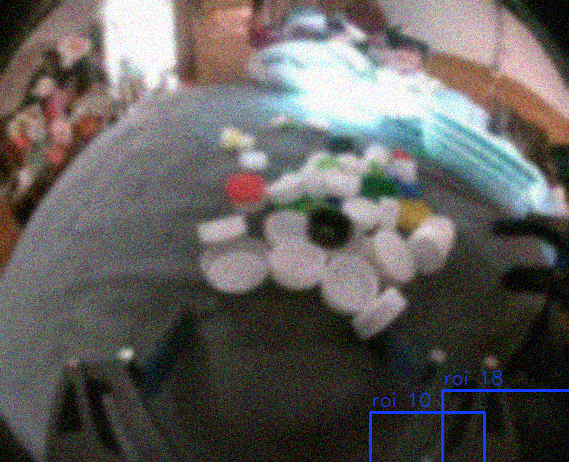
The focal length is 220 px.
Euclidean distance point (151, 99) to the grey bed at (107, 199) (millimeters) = 906
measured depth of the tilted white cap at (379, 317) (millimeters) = 93
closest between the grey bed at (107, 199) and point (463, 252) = point (463, 252)
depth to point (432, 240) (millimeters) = 123
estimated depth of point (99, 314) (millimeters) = 106
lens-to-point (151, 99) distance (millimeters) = 721
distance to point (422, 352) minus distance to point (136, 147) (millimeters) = -240
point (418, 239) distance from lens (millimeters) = 127
